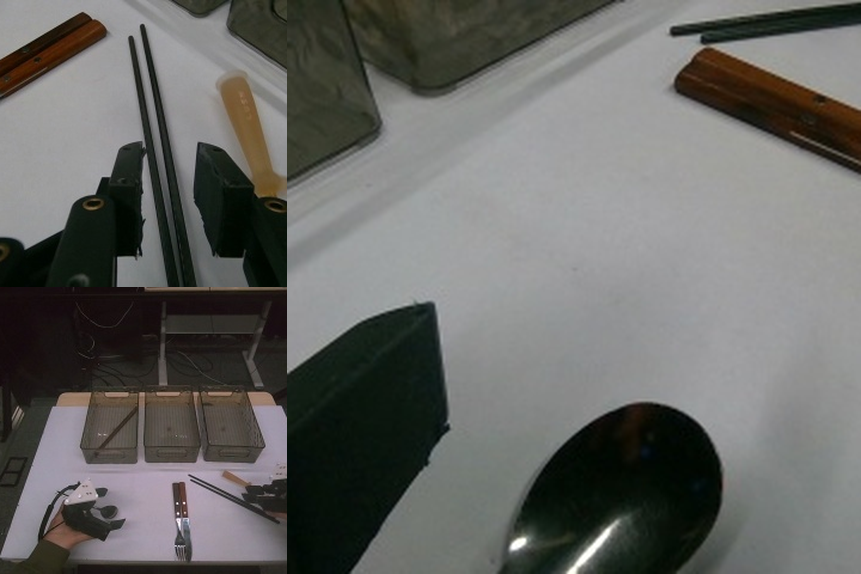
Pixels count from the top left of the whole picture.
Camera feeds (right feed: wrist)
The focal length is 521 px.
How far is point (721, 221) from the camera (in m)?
0.188
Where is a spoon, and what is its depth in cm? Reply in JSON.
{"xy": [622, 496], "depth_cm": 11.1}
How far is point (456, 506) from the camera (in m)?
0.119
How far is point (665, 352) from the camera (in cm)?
15.2
